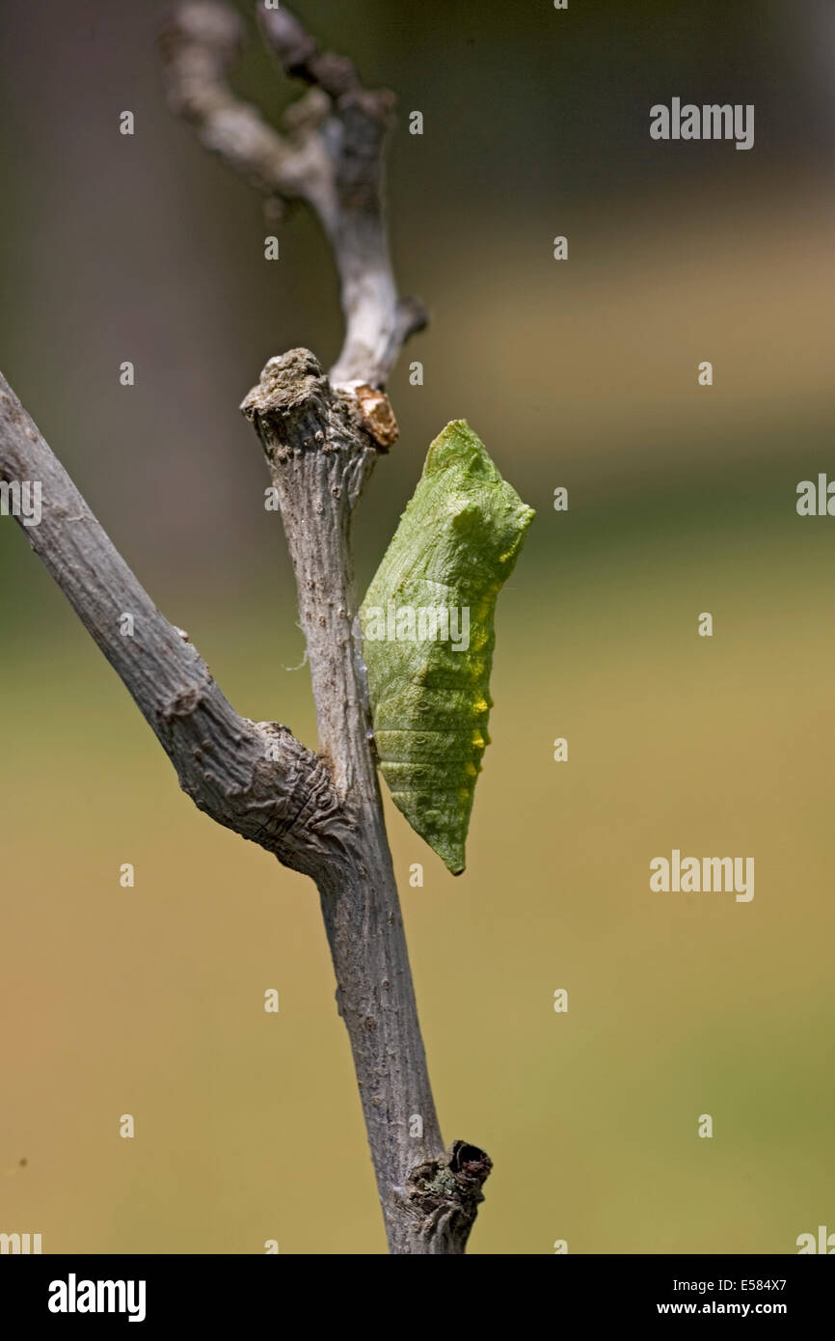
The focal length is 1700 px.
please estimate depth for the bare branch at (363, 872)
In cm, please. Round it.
11 centimetres.
